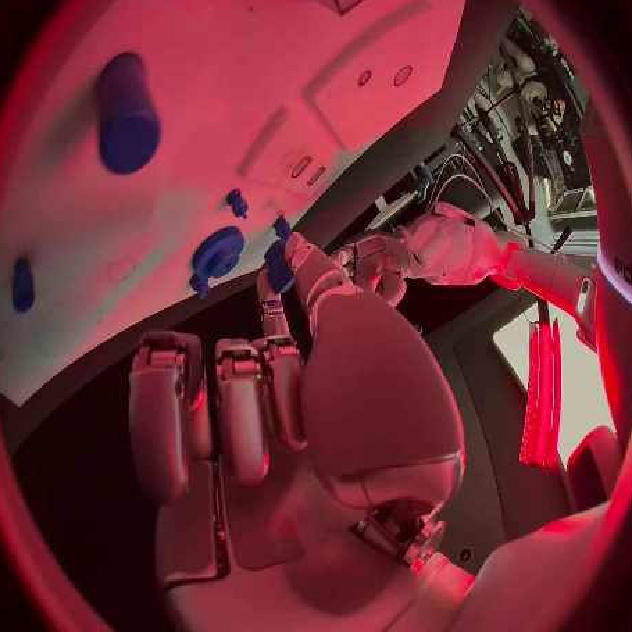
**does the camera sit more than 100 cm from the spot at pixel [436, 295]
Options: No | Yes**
Yes

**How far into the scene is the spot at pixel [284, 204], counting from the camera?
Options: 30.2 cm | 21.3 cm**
21.3 cm

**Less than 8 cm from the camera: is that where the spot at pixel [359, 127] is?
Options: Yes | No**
No

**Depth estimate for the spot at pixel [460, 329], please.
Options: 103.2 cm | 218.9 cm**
218.9 cm

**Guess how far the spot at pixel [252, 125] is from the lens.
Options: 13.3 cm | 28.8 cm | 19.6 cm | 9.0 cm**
9.0 cm

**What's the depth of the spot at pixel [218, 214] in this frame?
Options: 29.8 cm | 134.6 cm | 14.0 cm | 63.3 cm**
14.0 cm

